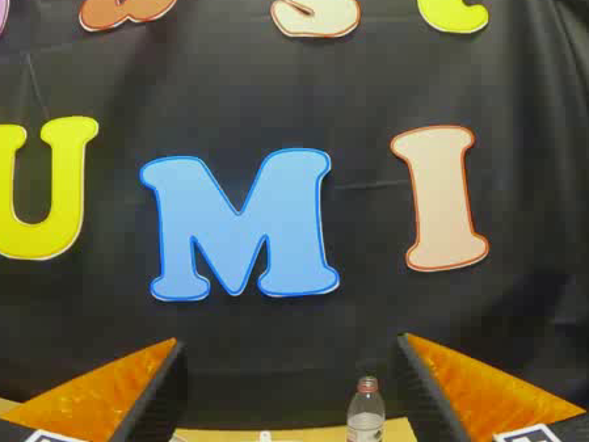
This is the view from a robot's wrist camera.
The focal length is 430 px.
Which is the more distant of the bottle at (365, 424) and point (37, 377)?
Between the bottle at (365, 424) and point (37, 377), the greater distance from the camera belongs to point (37, 377).
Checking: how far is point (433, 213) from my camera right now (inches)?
Point (433, 213) appears at a camera distance of 30.2 in.
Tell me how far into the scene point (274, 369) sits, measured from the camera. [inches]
The depth of point (274, 369) is 30.0 in.
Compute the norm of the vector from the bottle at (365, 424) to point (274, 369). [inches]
The segment joining the bottle at (365, 424) and point (274, 369) has a length of 8.8 in.
